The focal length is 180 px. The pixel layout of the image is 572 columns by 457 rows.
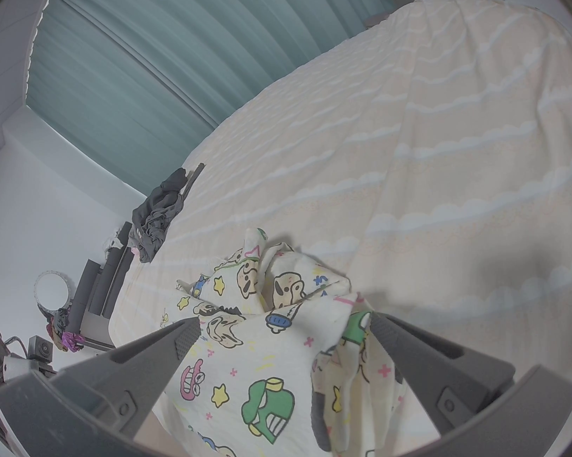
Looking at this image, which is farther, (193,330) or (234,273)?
(234,273)

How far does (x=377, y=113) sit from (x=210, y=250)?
360mm

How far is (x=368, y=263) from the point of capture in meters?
0.146

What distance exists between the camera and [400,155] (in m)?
0.172

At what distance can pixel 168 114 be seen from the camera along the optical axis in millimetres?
1280

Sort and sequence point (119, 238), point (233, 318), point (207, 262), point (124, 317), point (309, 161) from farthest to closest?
point (119, 238)
point (124, 317)
point (207, 262)
point (309, 161)
point (233, 318)

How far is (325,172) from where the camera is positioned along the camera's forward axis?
23.3 cm

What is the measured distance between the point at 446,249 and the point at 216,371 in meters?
0.225

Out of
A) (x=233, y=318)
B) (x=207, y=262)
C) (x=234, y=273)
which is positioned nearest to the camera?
(x=233, y=318)

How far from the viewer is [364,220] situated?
0.169m

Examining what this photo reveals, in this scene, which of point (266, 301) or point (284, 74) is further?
point (284, 74)

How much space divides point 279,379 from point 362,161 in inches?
9.16

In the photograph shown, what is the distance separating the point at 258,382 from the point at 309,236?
0.147 m

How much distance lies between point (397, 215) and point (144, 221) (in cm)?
83.6

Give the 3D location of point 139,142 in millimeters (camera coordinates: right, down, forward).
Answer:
(-1551, -920, 1483)

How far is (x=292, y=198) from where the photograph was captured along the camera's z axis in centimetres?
24.9

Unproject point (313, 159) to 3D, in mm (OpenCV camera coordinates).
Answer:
(43, -105, 268)

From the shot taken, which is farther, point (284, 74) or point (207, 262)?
point (284, 74)

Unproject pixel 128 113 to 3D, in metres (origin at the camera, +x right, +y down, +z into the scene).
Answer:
(-1.509, -1.109, 1.203)

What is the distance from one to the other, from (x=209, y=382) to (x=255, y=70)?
5.165 feet

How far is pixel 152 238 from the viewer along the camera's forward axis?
56.1 centimetres

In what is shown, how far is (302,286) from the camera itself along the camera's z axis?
15.6cm

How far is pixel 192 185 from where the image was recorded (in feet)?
2.267
